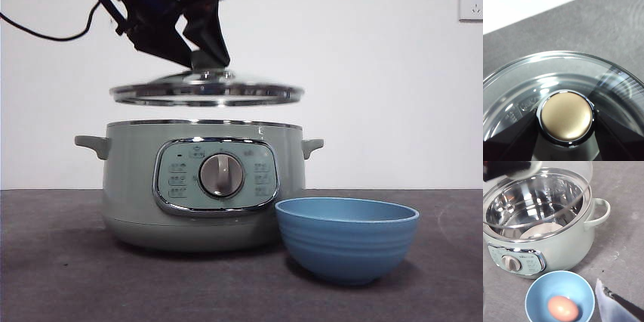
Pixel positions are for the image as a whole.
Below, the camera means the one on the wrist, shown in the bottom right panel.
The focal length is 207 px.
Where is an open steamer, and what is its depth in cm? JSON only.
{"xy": [570, 249], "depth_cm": 38.5}
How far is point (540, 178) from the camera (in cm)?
47.4
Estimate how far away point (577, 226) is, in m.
0.364
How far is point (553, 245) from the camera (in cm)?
35.9
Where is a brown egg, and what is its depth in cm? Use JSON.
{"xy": [563, 308], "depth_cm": 36.3}
